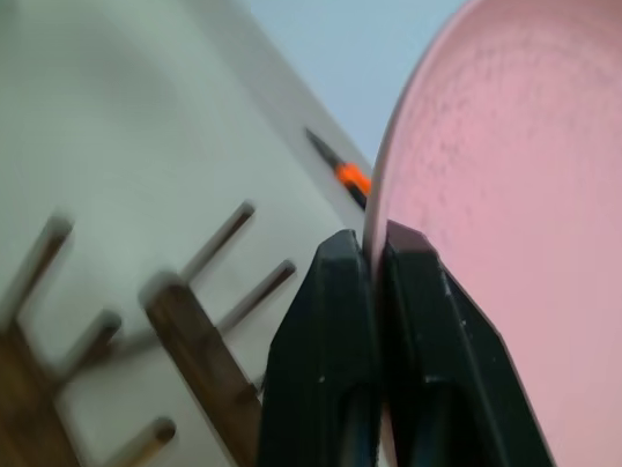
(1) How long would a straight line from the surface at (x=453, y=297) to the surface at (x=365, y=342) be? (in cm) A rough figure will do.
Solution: approx. 2 centimetres
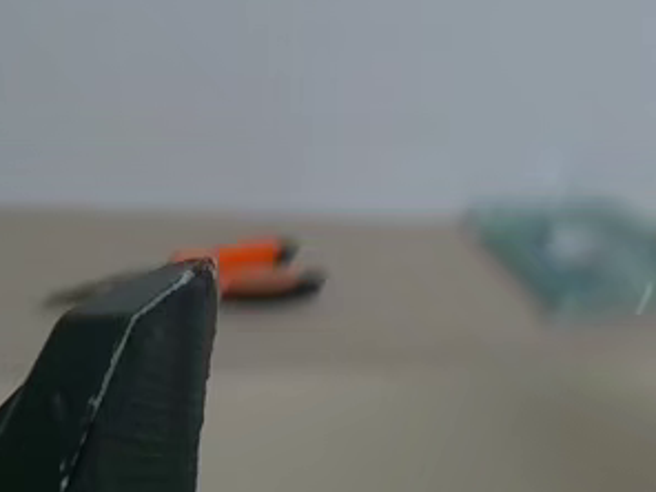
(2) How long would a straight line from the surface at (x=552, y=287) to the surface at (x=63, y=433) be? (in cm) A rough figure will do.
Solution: approx. 60 centimetres
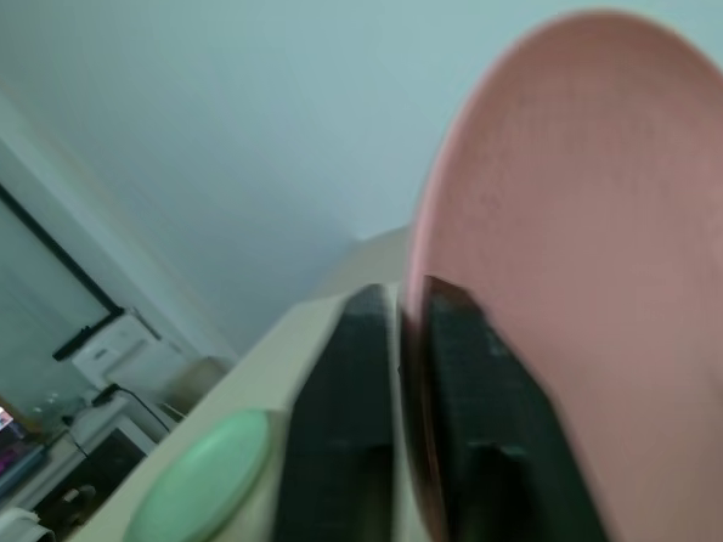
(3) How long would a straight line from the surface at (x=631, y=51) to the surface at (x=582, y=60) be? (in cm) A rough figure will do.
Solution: approx. 2 centimetres
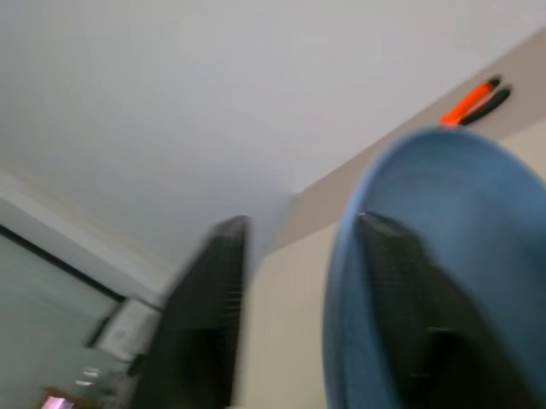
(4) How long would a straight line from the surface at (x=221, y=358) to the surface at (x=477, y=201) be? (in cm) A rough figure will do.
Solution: approx. 14 centimetres
